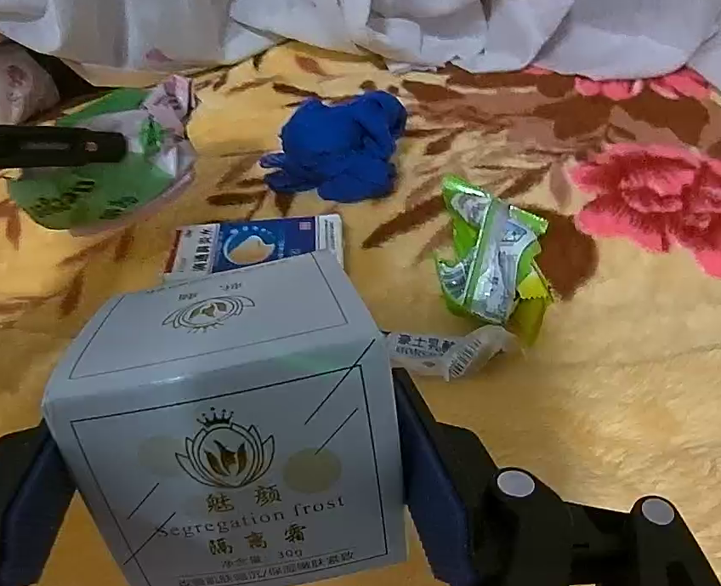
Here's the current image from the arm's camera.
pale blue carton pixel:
x=235, y=429
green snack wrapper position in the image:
x=490, y=259
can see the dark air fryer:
No
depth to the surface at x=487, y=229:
30 cm
